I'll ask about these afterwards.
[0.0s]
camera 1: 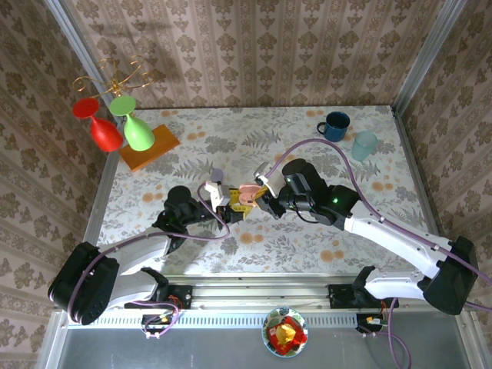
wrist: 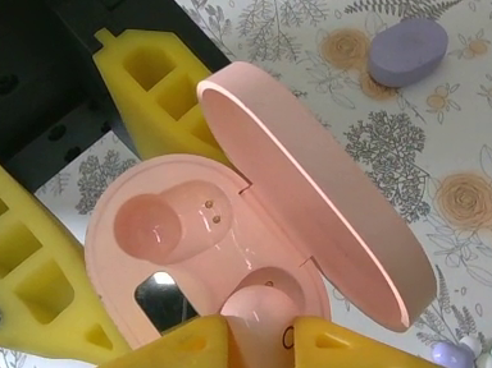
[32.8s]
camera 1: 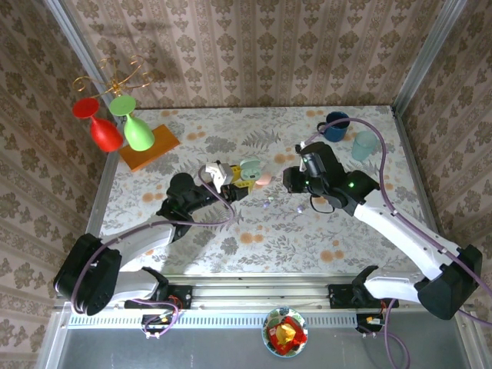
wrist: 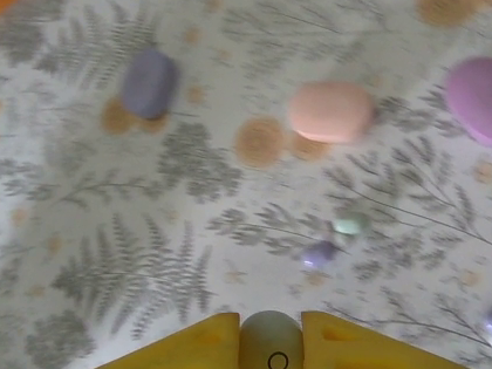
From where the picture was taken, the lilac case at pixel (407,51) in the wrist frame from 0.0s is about 35 cm away.
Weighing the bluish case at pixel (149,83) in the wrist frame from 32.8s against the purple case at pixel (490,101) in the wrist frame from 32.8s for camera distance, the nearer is the purple case.
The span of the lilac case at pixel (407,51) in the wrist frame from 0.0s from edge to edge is 6 cm.
